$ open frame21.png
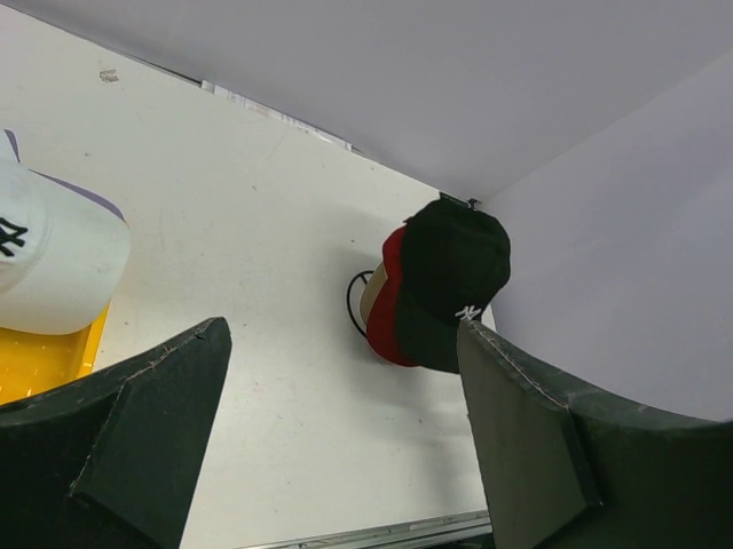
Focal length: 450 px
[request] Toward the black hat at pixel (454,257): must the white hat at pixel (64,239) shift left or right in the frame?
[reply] Right
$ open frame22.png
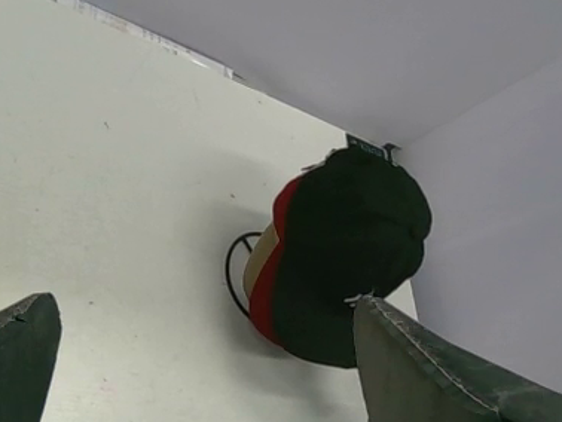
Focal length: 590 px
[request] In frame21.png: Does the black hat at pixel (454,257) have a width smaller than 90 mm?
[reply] No
